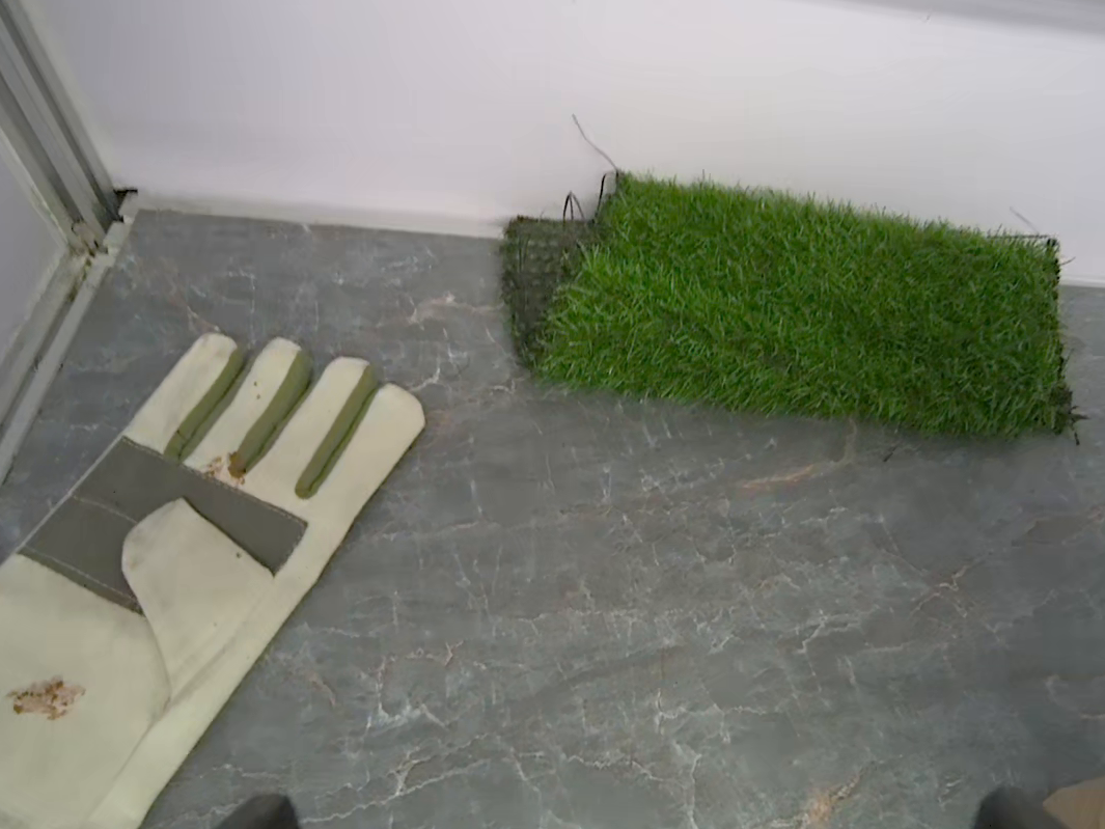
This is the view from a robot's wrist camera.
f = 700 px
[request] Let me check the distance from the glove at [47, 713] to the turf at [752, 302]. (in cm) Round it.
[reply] About 42 cm, straight-line.
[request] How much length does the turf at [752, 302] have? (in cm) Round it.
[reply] It's 38 cm long.
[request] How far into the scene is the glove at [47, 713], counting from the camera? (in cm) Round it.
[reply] Looks like 31 cm.
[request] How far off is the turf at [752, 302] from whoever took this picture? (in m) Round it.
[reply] I'd estimate 0.45 m.
